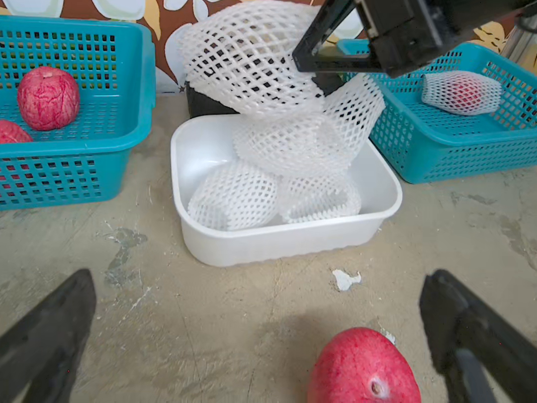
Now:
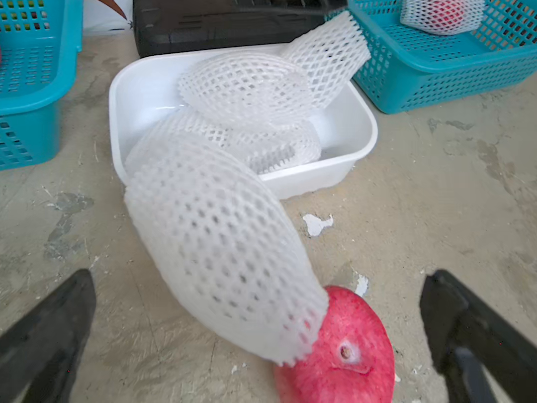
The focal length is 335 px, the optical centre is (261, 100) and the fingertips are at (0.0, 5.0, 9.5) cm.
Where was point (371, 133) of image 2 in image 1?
[396, 195]
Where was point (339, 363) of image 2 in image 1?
[371, 396]
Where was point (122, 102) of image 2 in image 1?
[180, 152]
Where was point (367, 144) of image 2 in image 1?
[392, 205]
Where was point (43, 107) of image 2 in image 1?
[124, 149]
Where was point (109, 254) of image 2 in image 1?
[159, 286]
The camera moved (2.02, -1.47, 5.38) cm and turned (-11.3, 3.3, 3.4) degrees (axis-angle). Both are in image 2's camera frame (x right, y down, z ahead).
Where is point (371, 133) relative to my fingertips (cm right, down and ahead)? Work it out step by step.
In image 1: (396, 195)
Lens distortion: small, but non-square pixels can throw off triangulation
Estimated depth ≈ 31.9 cm
Right of the camera ≈ 10.5 cm
Down from the camera ≈ 2.9 cm
Offset = (right, down, depth) − fingertips = (10.5, 2.9, 31.9) − (0.0, 5.0, 9.5) = (10.5, -2.1, 22.4) cm
Would closing now pinch that exact spot? no
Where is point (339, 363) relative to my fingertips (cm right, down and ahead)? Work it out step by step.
In image 1: (371, 396)
Lens distortion: small
Without the rotation = (371, 396) rotated by (11.3, -3.3, -3.4) degrees = (350, 286)
Parallax in y = 286 − 363 = -77 px
Pixels from centre = 286 − 100 = 186 px
Depth = (focal length × move down − pixels from centre × move ahead) ÷ parallax = (335 × (-1.47) − 186 × 5.38) ÷ (-77) = (-492.45 − 1000.68) ÷ (-77) = -1493.13 ÷ (-77) = 19.4 cm
Right of the camera ≈ 4.6 cm
Down from the camera ≈ 14.3 cm
Offset = (right, down, depth) − fingertips = (4.6, 14.3, 19.4) − (0.0, 5.0, 9.5) = (4.6, 9.3, 9.9) cm
Would closing now pinch that exact spot? no
